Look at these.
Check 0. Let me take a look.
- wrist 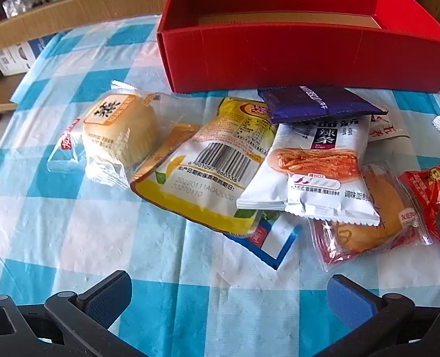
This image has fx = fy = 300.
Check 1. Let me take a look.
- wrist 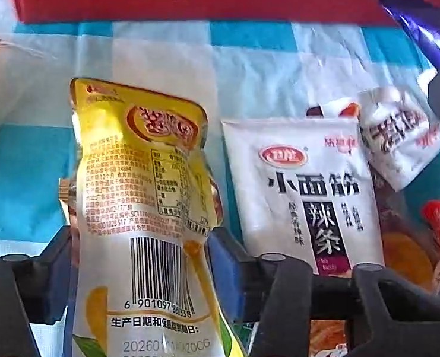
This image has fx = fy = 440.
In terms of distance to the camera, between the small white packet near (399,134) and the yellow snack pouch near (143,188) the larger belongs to the small white packet.
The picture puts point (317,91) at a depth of 10 in.
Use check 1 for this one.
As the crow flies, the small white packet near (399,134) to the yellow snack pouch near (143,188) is 6 in.
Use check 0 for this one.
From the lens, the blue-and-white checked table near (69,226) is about 8 in away.
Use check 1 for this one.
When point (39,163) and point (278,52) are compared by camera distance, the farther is point (278,52).
